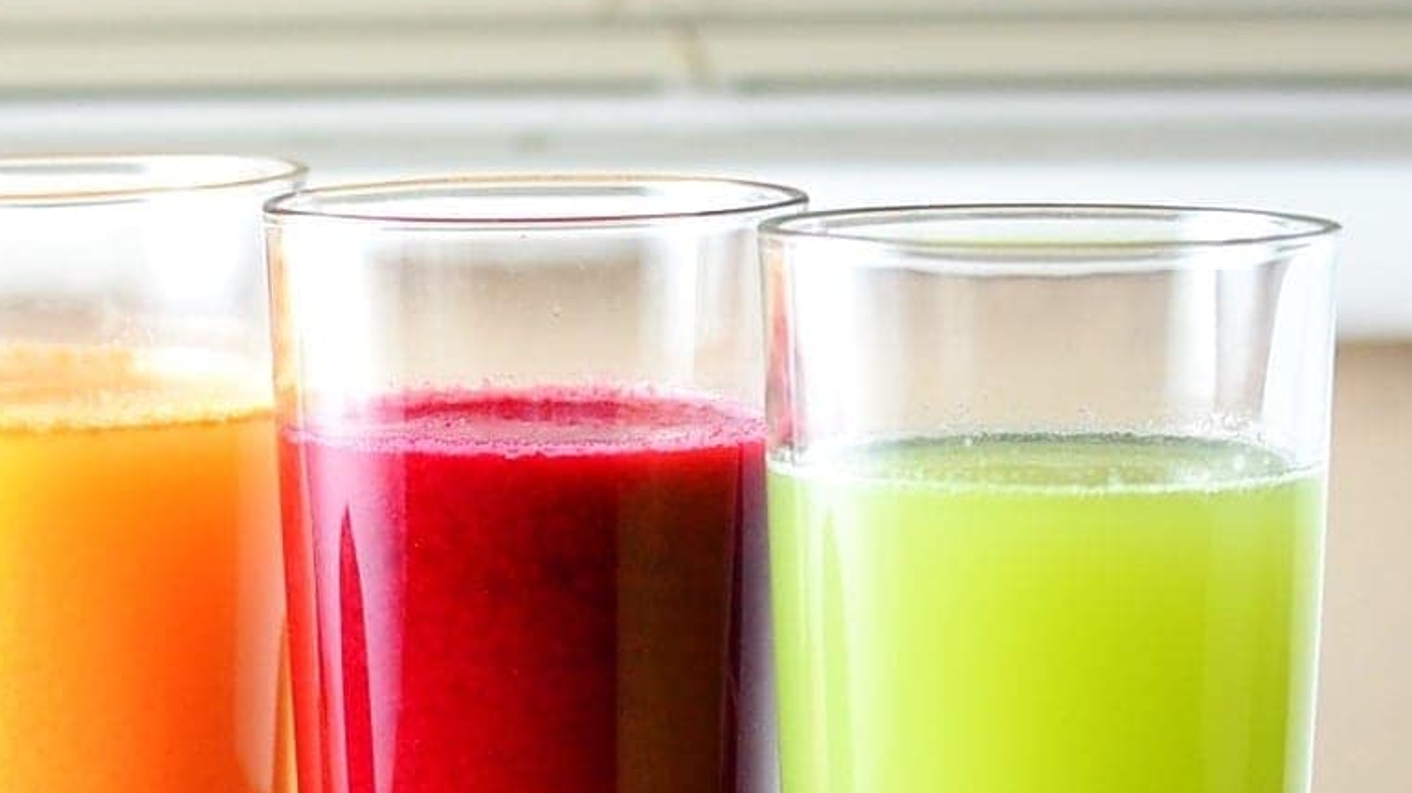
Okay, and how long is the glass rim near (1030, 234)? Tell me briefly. Maybe 6.5cm.
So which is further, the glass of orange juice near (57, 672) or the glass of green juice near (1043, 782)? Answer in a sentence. I think the glass of orange juice.
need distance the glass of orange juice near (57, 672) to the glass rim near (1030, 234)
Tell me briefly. Roughly 13.9cm.
